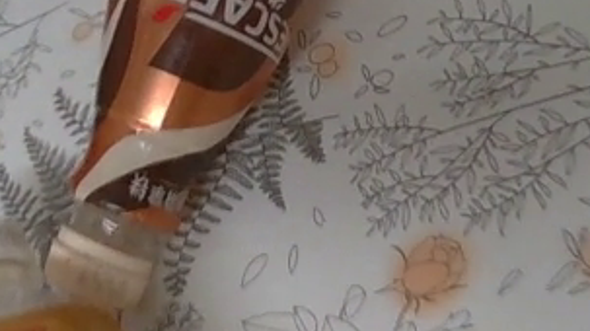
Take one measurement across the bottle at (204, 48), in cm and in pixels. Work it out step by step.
Real size ~ 5.3 cm
Edges: (107, 11), (272, 74)
Size in the image = sqrt((272 - 107)**2 + (74 - 11)**2) = 177 px
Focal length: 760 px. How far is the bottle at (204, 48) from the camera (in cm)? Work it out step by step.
Distance = focal length * real size / size in the image = 760 * 5.3 / 177 = 22.8 cm
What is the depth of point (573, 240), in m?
0.204
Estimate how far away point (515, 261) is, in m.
0.209
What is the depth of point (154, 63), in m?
0.220
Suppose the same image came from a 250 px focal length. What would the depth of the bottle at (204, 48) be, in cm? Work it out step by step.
Distance = focal length * real size / size in the image = 250 * 5.3 / 177 = 7.5 cm
